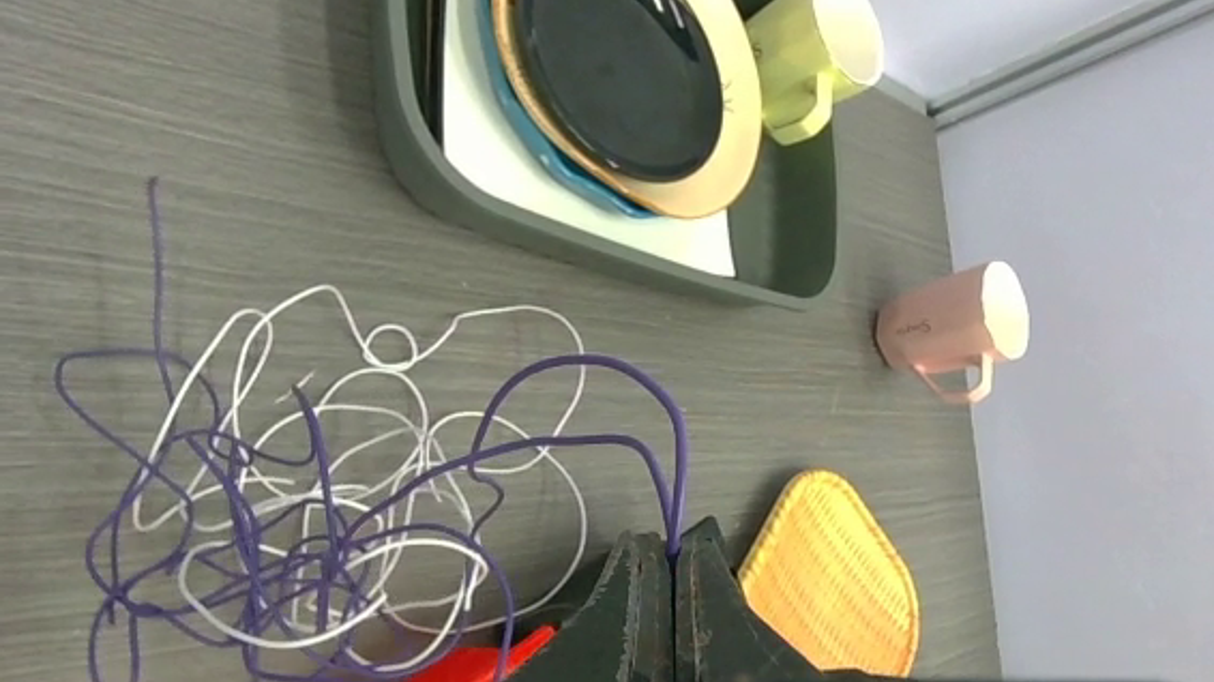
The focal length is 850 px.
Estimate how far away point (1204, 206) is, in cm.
76.0
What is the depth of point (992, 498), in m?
0.890
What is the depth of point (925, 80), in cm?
88.5
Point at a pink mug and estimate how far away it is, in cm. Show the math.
Location: (959, 322)
Endpoints: (893, 366), (1026, 313)
Apparent size = √((1026 - 893)² + (366 - 313)²) = 143 px
Actual size ≈ 11.9 cm
Depth = focal length · actual size / apparent size = 850 · 11.9 / 143 = 70.7 cm
